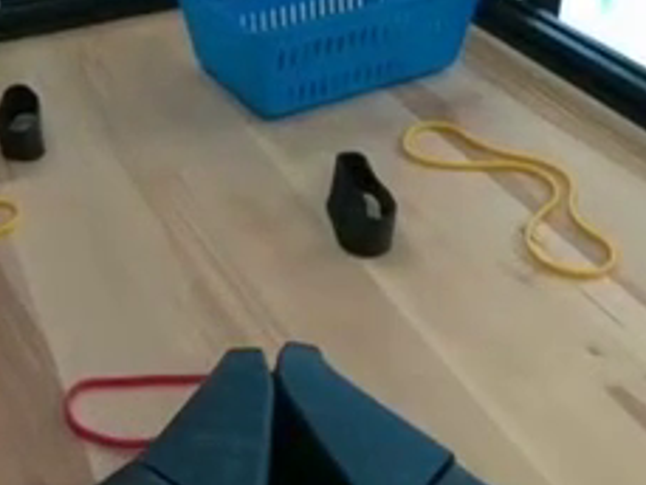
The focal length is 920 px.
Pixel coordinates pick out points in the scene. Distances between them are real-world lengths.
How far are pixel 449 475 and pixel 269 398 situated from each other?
0.020 metres

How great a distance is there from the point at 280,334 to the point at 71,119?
0.207 m

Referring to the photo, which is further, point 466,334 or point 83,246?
point 83,246

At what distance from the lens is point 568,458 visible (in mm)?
315

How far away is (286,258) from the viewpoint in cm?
39.7

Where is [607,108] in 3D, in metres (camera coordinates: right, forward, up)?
(0.148, 0.508, 0.071)

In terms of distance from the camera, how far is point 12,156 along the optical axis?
1.495 feet

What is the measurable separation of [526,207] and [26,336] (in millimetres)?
228

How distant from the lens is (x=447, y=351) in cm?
35.4

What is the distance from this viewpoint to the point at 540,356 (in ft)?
1.163

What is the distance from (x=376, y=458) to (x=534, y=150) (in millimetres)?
414

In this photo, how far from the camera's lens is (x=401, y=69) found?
519 millimetres

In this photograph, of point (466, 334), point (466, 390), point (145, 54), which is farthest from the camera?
point (145, 54)

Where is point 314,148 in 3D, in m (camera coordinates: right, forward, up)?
(-0.006, 0.472, 0.048)

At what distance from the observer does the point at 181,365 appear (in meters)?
0.342

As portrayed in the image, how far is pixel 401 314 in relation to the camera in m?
0.371

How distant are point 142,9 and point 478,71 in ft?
0.753

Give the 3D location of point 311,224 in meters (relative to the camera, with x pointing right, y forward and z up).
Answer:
(-0.006, 0.417, 0.008)

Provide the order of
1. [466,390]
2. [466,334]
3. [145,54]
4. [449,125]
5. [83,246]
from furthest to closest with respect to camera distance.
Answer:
1. [145,54]
2. [449,125]
3. [83,246]
4. [466,334]
5. [466,390]

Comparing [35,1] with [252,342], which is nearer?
[252,342]

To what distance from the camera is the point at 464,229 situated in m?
0.418

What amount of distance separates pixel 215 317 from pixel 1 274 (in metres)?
0.098
